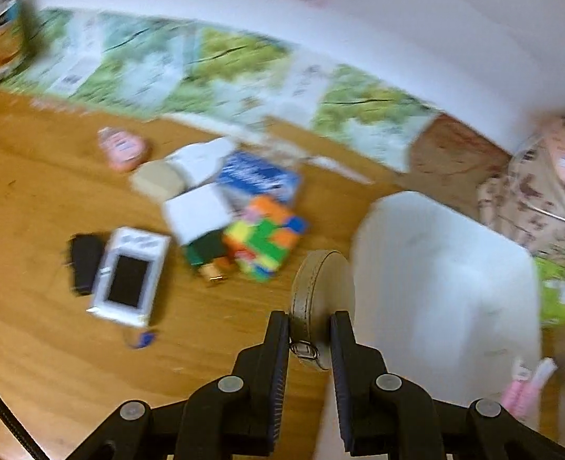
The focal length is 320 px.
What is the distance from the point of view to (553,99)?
1.016ft

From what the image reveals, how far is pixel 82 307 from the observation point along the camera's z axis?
0.894ft

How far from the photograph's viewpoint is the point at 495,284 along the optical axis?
1.217 feet

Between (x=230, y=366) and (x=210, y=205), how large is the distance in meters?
0.161

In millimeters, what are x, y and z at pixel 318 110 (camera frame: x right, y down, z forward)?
(52, -180, 462)

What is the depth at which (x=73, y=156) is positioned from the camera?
1.116 ft

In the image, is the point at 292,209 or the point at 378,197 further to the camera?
the point at 378,197

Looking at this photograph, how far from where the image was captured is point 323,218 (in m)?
0.389

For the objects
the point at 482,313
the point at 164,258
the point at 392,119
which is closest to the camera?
the point at 164,258

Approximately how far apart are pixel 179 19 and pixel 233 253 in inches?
12.83

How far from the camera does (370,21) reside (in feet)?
1.049

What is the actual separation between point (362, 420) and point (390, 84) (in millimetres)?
421

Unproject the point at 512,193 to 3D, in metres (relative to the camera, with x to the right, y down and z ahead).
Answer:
(0.344, -0.059, 0.395)

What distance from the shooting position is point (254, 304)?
321 mm

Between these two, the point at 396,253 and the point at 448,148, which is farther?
the point at 448,148

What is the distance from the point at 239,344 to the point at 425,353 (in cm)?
21.8

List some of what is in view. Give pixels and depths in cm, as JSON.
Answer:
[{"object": "colour cube", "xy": [265, 237], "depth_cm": 29.5}, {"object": "black charger", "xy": [84, 263], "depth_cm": 26.9}, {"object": "white bin", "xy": [444, 287], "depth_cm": 38.6}, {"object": "blue box", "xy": [260, 182], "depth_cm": 34.8}, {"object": "round beige tape measure", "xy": [322, 295], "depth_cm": 13.3}, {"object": "patterned bag", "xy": [550, 197], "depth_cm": 32.4}]

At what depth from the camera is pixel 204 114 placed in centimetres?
41.5
